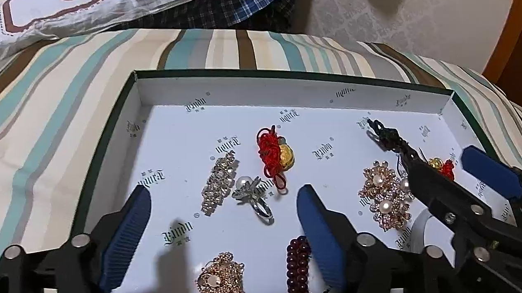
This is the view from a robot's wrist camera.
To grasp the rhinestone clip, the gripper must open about 1.7 cm.
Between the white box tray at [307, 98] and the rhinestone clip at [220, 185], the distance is 10.6 cm.
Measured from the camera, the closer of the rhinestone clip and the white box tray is the rhinestone clip.
